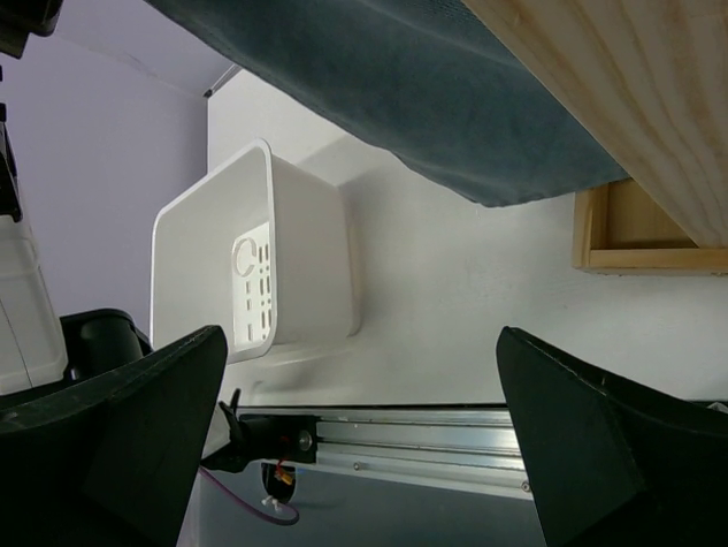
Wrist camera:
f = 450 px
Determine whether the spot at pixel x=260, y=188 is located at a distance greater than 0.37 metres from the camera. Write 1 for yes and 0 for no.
1
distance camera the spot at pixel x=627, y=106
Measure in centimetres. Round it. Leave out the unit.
13
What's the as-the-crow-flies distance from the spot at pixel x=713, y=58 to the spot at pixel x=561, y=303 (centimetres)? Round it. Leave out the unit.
38
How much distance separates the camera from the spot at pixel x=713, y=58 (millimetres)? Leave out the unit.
107
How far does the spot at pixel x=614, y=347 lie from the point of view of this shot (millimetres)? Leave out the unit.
423
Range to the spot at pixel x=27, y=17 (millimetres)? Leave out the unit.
163
